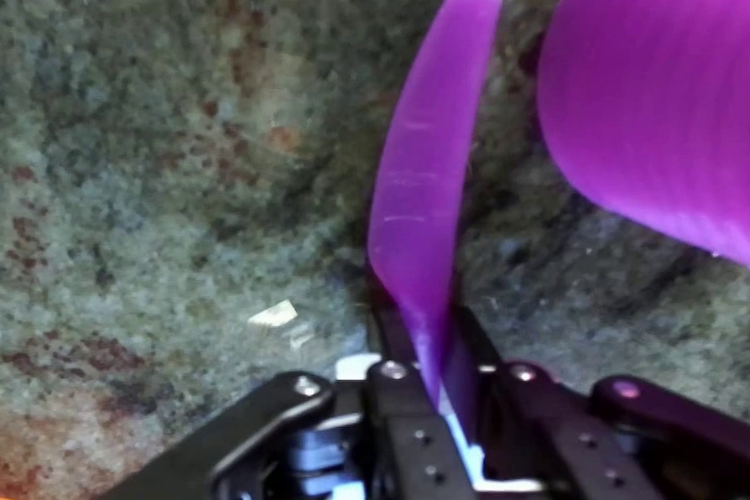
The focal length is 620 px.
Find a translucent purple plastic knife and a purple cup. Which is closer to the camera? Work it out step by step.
Translucent purple plastic knife: pixel (428, 140), depth ≈ 14.8 cm
Purple cup: pixel (690, 69), depth ≈ 9.5 cm
Compare the depths: 9.5 < 14.8
Answer: purple cup
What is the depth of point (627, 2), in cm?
11.2
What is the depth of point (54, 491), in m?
0.202
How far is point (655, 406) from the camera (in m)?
0.112
